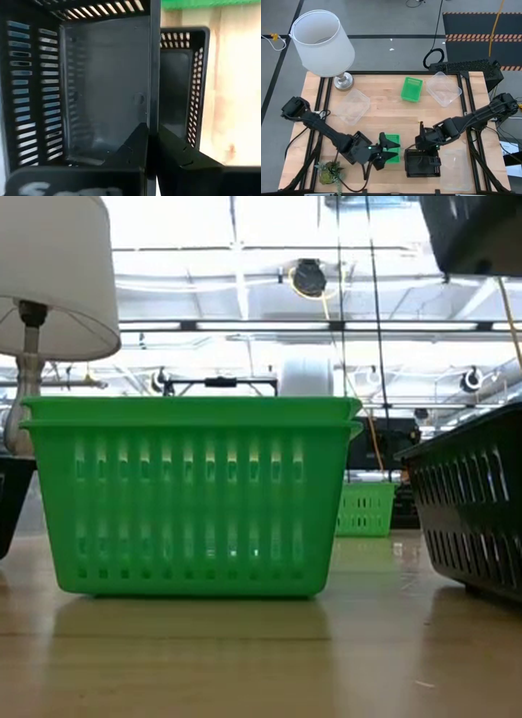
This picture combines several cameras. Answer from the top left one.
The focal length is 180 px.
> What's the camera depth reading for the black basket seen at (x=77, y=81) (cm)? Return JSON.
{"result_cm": 17.4}
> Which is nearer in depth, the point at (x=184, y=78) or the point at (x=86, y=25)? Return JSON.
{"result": "point at (x=86, y=25)"}
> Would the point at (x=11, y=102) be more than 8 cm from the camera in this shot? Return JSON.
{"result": true}
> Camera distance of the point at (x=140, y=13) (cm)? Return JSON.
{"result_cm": 14.6}
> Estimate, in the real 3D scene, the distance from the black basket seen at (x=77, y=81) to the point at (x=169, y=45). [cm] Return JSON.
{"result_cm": 12.2}
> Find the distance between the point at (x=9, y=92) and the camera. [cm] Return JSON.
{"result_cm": 13.1}
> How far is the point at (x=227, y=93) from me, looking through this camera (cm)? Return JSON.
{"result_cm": 22.0}
